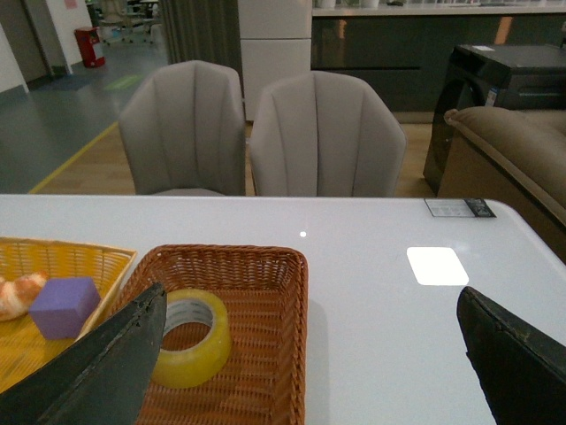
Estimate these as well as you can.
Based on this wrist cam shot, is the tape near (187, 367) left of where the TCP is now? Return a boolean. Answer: true
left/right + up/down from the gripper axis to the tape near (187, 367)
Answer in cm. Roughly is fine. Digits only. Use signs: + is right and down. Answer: [-12, 27]
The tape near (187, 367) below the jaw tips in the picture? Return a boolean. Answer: true
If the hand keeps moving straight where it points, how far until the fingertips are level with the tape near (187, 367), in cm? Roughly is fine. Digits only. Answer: 18
